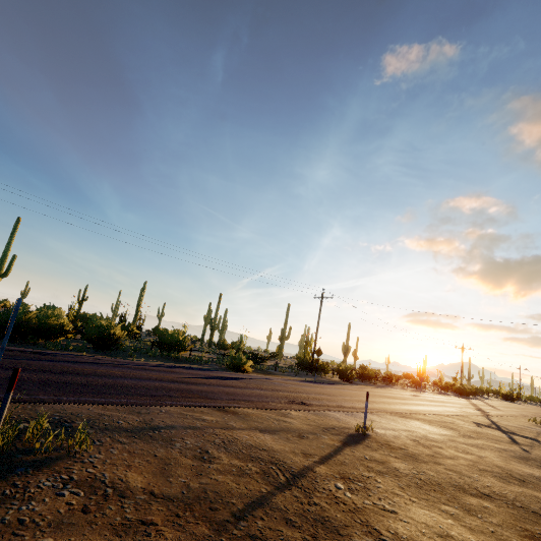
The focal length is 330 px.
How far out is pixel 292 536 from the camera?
333cm

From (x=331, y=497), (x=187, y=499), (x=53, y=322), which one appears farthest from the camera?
(x=53, y=322)

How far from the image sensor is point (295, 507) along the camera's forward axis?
13.0 ft

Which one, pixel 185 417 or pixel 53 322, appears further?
pixel 53 322

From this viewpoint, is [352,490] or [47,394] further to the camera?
[47,394]

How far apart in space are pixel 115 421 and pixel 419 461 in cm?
658

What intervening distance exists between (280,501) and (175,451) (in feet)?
6.06

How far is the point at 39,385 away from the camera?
22.7 ft

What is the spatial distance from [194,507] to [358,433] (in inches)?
248

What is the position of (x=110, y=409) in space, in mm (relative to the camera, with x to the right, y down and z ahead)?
(-3241, 2863, 6424)

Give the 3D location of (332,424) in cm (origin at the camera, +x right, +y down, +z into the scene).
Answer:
(175, 449, 923)

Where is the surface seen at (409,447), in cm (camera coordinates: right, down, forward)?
(362, 471, 846)

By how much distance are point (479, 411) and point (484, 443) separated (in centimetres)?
1578

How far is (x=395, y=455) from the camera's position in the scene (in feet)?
24.3

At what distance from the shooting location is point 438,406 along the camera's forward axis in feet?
70.8

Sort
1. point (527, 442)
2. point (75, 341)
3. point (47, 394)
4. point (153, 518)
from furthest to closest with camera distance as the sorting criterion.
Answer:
point (75, 341)
point (527, 442)
point (47, 394)
point (153, 518)

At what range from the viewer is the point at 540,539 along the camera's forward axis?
472 cm

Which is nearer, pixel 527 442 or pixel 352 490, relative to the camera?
pixel 352 490

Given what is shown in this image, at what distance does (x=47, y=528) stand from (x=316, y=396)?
513 inches

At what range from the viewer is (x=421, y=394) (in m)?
33.5

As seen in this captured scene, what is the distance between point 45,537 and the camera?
2.61 m

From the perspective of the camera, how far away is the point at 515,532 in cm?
477

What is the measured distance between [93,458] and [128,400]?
3.26 m
